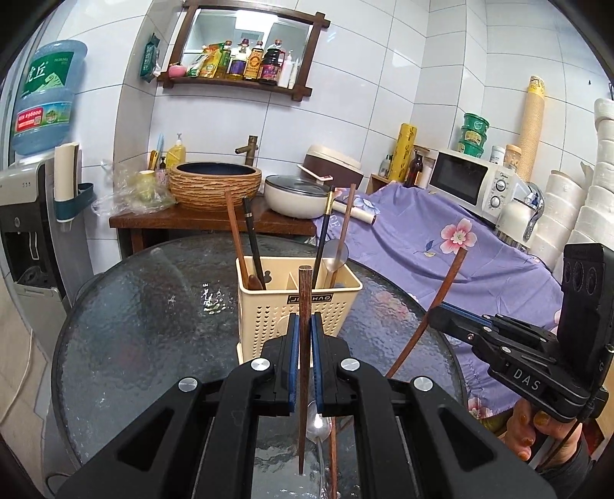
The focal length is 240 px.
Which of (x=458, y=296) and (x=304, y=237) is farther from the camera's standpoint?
(x=304, y=237)

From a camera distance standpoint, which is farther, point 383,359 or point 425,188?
point 425,188

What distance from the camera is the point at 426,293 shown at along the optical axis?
75.7 cm

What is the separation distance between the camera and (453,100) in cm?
88.9

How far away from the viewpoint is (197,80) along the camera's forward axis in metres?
0.758

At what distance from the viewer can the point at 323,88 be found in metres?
1.013

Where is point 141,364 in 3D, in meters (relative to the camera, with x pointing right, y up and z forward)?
(-0.240, -0.154, 0.254)

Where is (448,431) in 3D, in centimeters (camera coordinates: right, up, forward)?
(4.2, -5.2, 4.6)

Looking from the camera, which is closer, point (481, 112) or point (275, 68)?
point (275, 68)

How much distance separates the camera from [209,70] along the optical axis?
0.736 m

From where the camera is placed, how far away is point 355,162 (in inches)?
43.59

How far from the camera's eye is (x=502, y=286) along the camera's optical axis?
569 millimetres

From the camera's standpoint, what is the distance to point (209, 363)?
0.299 meters

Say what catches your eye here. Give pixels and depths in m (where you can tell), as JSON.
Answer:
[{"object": "round glass table", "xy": [134, 326]}, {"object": "purple flowered cloth", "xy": [441, 246], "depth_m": 0.829}, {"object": "water dispenser", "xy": [27, 215]}, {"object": "wooden side table", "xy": [200, 221], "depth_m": 0.733}, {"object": "cream perforated utensil holder", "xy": [274, 314], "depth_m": 0.249}]

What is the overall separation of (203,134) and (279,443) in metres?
1.216

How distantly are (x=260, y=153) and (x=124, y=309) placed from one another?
1.009m

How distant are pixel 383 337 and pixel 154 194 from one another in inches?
33.38

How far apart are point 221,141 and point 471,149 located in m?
1.232
